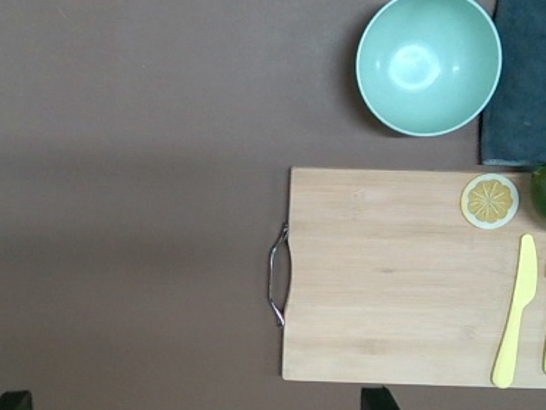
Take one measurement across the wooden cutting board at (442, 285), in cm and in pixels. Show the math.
Real size: about 23.6 cm
Opposite edges: (440, 385), (446, 173)
Size in the image = sqrt((446 - 440)^2 + (385 - 173)^2) = 212 px
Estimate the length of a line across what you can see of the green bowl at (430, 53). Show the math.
Real size: about 13.1 cm
Opposite edges: (357, 61), (500, 61)
Size in the image = 500 - 357 = 143 px
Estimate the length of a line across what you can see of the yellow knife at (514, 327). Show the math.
Real size: about 16.8 cm
Opposite edges: (502, 388), (533, 239)
Size in the image = sqrt((533 - 502)^2 + (388 - 239)^2) = 152 px
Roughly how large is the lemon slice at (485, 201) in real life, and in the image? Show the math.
Real size: about 5.7 cm
Opposite edges: (462, 201), (518, 201)
Size in the image = 518 - 462 = 56 px
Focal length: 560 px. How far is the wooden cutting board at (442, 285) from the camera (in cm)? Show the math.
Distance from the camera = focal length * real size / size in the image = 560 * 23.6 / 212 = 62.3 cm
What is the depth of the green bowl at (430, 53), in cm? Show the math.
Distance from the camera = focal length * real size / size in the image = 560 * 13.1 / 143 = 51.3 cm
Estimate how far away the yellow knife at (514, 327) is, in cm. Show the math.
Distance from the camera = focal length * real size / size in the image = 560 * 16.8 / 152 = 61.9 cm
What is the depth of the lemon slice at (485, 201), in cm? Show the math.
Distance from the camera = focal length * real size / size in the image = 560 * 5.7 / 56 = 57.0 cm
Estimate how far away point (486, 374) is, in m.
0.61
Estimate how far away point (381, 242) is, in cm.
58.3
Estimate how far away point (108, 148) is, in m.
0.58
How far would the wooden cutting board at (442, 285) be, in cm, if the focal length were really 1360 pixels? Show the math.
Distance from the camera = focal length * real size / size in the image = 1360 * 23.6 / 212 = 151.4 cm
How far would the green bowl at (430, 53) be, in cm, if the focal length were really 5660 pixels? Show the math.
Distance from the camera = focal length * real size / size in the image = 5660 * 13.1 / 143 = 518.5 cm
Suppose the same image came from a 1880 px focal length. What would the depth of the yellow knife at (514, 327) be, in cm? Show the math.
Distance from the camera = focal length * real size / size in the image = 1880 * 16.8 / 152 = 207.8 cm
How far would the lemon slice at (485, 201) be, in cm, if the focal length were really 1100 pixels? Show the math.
Distance from the camera = focal length * real size / size in the image = 1100 * 5.7 / 56 = 112.0 cm
